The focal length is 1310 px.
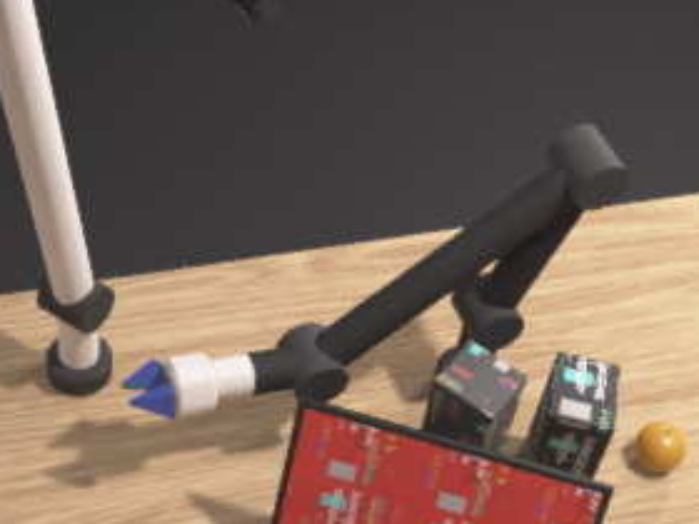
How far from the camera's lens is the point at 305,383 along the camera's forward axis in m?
1.391

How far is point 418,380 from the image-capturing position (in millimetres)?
1596

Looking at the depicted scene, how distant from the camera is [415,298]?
1384 mm

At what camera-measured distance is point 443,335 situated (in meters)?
1.651

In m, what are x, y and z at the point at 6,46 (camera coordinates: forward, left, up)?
(1.099, 0.289, 0.182)

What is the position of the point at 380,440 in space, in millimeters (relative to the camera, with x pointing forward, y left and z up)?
(1313, -32, -180)

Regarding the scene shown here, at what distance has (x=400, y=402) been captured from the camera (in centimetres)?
156.9

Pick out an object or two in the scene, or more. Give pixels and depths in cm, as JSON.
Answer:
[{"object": "box", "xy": [575, 415], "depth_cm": 137.7}]

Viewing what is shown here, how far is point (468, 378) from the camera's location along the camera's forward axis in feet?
4.447

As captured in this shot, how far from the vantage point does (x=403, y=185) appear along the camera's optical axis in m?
2.865

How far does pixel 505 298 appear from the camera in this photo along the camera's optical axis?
145.2 centimetres
